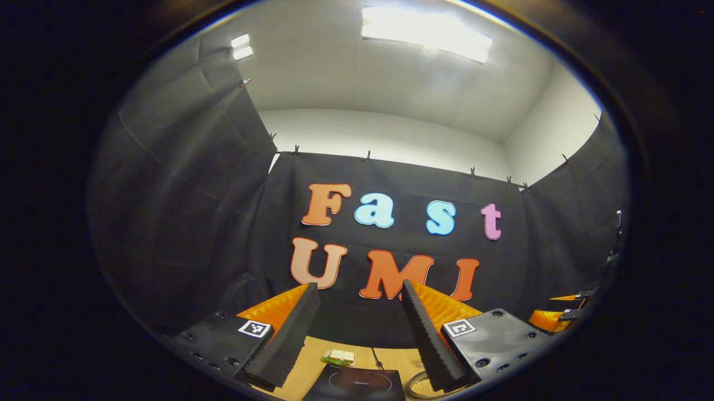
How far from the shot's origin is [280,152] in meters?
1.39

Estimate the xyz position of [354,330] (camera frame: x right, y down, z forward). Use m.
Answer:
(-0.012, 0.756, 0.683)

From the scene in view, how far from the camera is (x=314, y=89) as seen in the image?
2.26 meters

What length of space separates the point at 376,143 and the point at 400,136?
1.293 ft

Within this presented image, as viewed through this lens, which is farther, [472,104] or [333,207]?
[472,104]

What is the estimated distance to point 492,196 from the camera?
96.0 cm

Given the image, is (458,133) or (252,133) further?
(458,133)

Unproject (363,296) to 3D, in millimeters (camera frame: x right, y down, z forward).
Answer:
(36, 535, 769)

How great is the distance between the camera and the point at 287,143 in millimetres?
2387

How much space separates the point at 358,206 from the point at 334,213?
0.481ft

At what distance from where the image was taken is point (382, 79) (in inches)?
73.88

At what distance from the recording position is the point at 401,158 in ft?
7.03

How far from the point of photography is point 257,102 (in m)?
2.56

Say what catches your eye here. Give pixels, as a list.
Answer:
- cooktop (357, 385)
- small pale packet (338, 357)

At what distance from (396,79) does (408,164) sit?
170.9 centimetres

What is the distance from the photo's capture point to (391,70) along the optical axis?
5.440ft

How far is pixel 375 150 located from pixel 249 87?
274.5cm

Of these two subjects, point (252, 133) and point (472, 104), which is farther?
point (472, 104)
